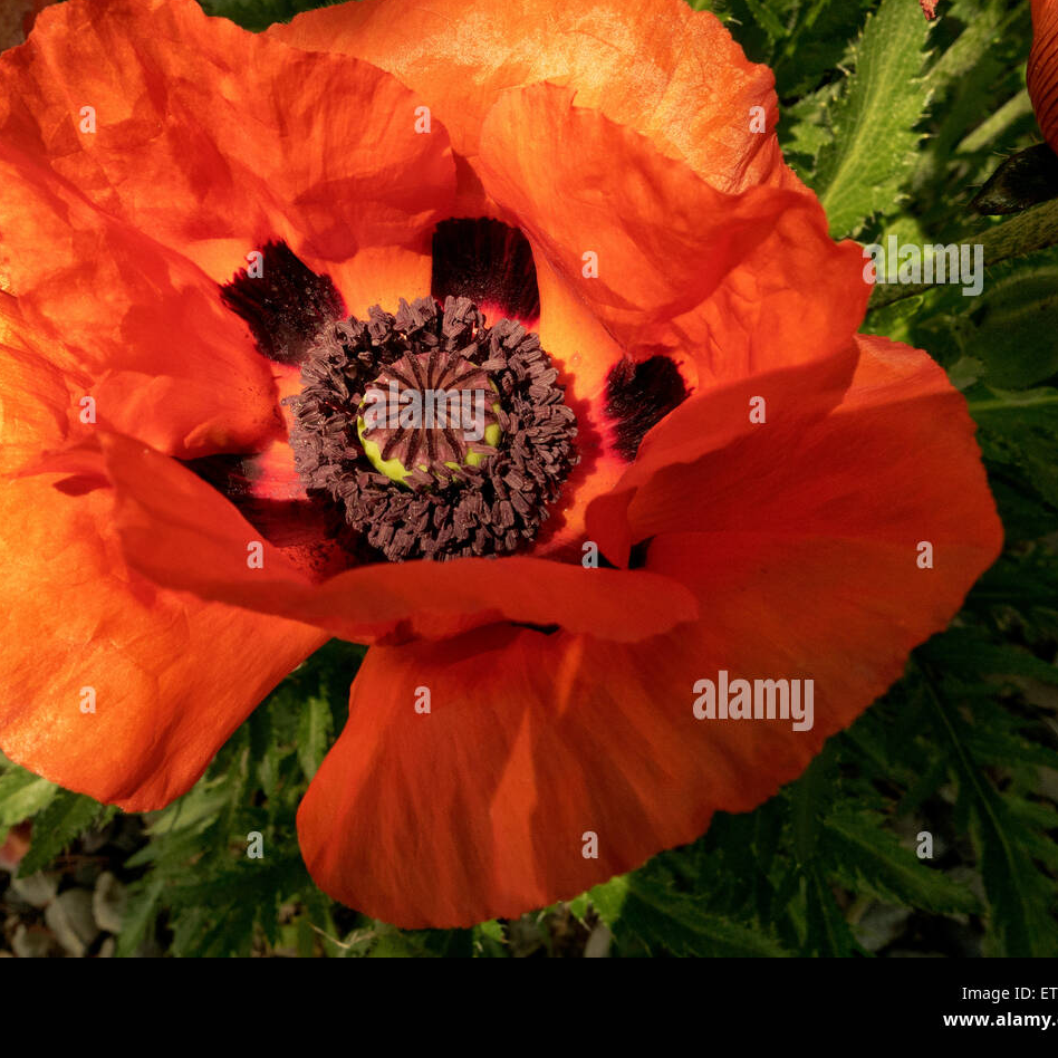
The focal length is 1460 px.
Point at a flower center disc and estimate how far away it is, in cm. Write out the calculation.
Position in the image: (433, 429)
Edge pixels: (299, 367), (564, 483)
Apparent size = sqrt((564 - 299)^2 + (483 - 367)^2) = 289 px
Real size ≈ 3.8 cm
Depth = focal length * real size / apparent size = 1460 * 3.8 / 289 = 19.2 cm
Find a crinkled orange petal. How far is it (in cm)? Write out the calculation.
Position in the image: (635, 704)
Edge pixels: (333, 896), (971, 432)
Apparent size = sqrt((971 - 333)^2 + (896 - 432)^2) = 789 px
Real size ≈ 8.0 cm
Depth = focal length * real size / apparent size = 1460 * 8.0 / 789 = 14.8 cm
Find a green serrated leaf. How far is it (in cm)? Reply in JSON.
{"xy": [877, 116], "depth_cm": 21.8}
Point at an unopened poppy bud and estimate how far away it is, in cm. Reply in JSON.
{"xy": [1038, 327], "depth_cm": 19.6}
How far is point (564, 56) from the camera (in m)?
0.164
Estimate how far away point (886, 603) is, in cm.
14.3
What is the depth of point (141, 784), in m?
0.157
